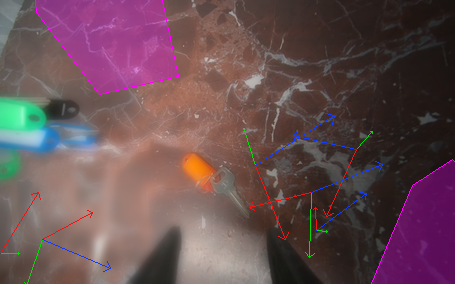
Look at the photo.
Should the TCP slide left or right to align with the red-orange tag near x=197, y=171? left
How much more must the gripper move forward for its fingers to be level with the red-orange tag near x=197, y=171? 8.5 centimeters
